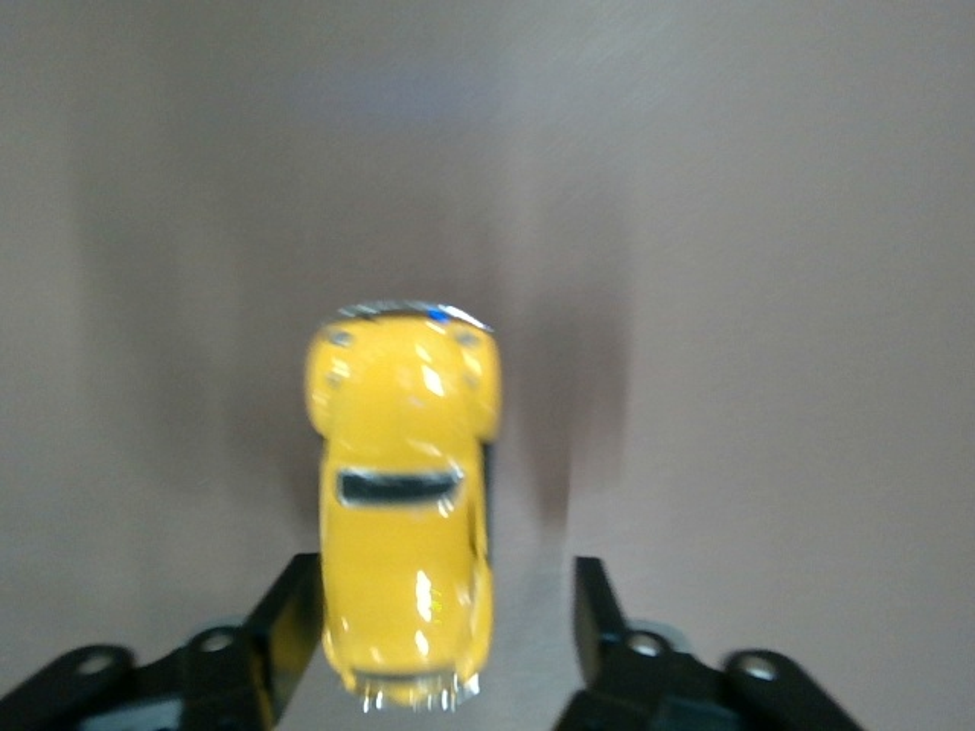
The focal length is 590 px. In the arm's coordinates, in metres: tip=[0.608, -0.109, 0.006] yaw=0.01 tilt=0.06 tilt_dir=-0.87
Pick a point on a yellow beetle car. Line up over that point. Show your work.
Yellow beetle car: pixel (401, 373)
Going straight down, the gripper lands at: (452, 582)
Gap right in the picture: about -0.008 m
Gap up in the picture: about 0.063 m
Picture right, in the arm's axes = (cos(yaw), sin(yaw)) = (cos(0.01), sin(0.01)) = (1.000, 0.010)
Picture up, in the arm's axes = (-sin(yaw), cos(yaw)) = (-0.010, 1.000)
Move = gap right * picture right + gap up * picture up = -0.008 * (1.000, 0.010) + 0.063 * (-0.010, 1.000) = (-0.009, 0.063) m
New position = tip + move = (0.608, -0.109) + (-0.009, 0.063) = (0.599, -0.046) m
Distance to move = sqrt((-0.009)^2 + 0.063^2) = 0.064 m
Already lined up (within 0.02 m)? 0.064 >= 0.02, so no
